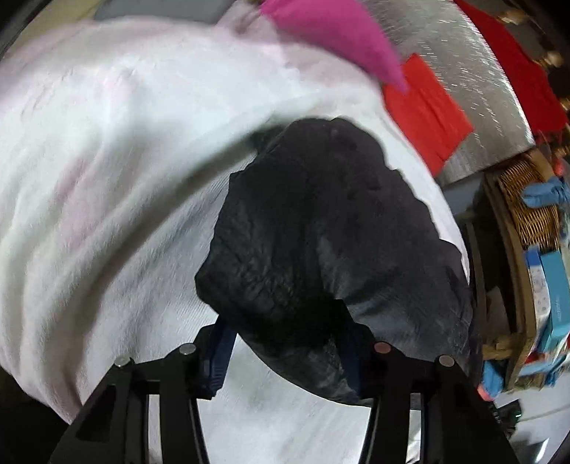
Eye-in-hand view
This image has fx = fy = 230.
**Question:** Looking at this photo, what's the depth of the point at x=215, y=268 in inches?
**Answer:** about 4.0 inches

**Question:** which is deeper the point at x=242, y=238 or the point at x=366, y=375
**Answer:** the point at x=242, y=238

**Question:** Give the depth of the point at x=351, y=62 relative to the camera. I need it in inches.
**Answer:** about 15.6 inches

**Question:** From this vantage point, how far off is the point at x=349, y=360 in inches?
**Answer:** about 3.0 inches

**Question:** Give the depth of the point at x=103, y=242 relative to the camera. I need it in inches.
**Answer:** about 3.7 inches

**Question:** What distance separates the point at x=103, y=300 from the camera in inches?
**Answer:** about 3.6 inches

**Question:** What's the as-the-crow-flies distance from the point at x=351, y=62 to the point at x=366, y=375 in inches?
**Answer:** about 22.3 inches

